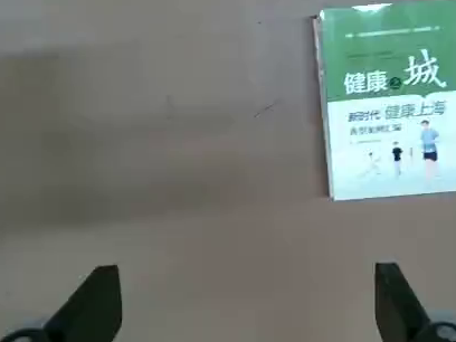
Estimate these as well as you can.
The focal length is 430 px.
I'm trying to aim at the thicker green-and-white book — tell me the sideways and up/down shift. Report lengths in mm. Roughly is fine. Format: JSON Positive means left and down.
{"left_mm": -153, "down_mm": -31}
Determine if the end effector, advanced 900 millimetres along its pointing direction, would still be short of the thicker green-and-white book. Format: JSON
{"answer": false}
